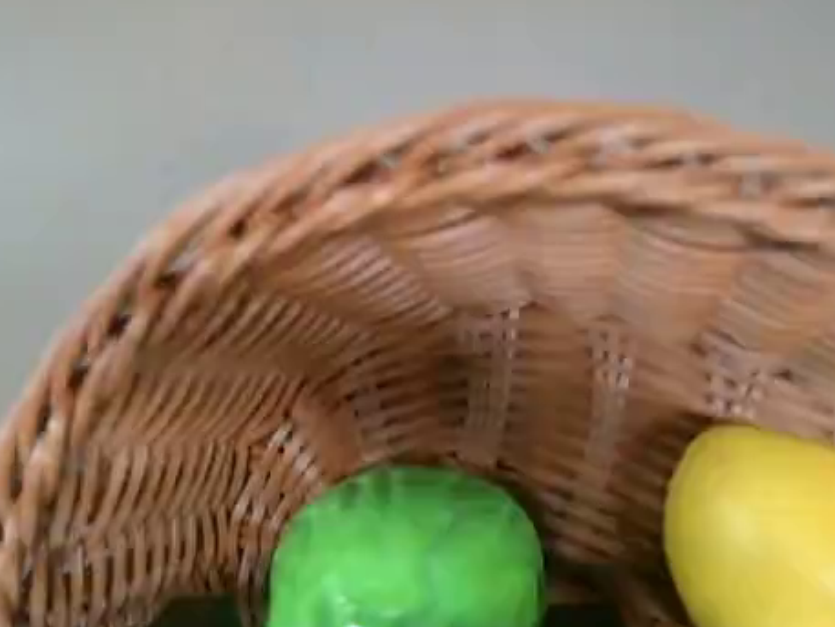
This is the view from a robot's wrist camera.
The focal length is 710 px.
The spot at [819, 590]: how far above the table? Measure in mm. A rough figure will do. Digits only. 64
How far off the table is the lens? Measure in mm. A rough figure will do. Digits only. 201
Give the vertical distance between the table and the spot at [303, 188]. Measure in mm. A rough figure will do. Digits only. 69
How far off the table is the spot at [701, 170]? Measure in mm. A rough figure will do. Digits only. 70
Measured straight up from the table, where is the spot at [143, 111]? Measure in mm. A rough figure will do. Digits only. 0
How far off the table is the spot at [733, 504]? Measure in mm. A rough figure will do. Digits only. 55
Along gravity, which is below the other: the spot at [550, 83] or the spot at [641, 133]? spot at [550, 83]
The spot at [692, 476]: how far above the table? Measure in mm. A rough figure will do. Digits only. 48
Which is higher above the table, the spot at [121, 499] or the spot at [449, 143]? spot at [449, 143]
